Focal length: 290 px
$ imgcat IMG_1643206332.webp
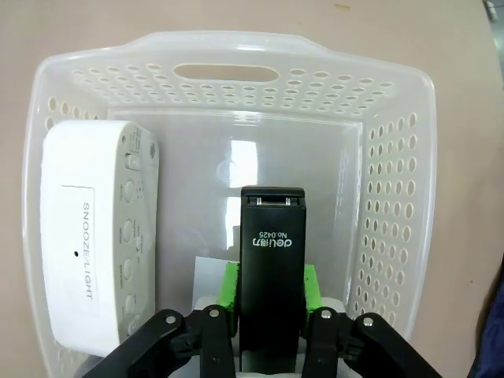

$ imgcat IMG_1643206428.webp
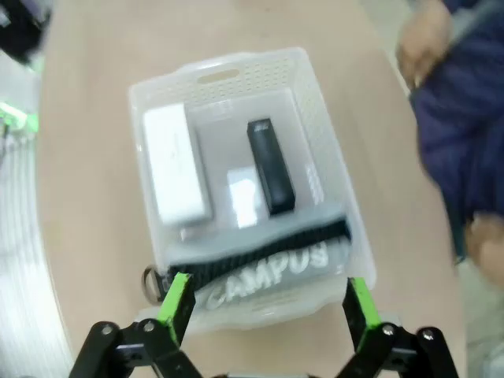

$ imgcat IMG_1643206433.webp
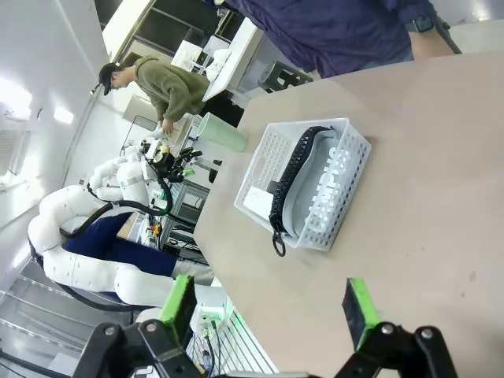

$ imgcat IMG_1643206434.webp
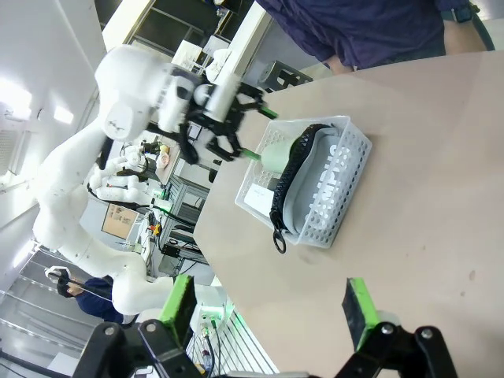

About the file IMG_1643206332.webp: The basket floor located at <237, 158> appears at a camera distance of 19.4 cm.
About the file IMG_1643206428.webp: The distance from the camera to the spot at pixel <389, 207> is 35.0 cm.
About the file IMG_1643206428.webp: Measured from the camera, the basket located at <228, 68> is 31.6 cm away.
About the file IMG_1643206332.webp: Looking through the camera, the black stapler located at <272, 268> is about 11.2 cm away.
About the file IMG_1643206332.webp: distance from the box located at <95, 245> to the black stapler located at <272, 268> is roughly 8.5 cm
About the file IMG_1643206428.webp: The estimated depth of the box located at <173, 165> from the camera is 29.1 cm.
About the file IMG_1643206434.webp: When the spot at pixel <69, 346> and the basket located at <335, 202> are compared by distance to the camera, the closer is the basket located at <335, 202>.
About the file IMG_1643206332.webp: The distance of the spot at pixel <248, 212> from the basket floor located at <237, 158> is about 8.8 cm.
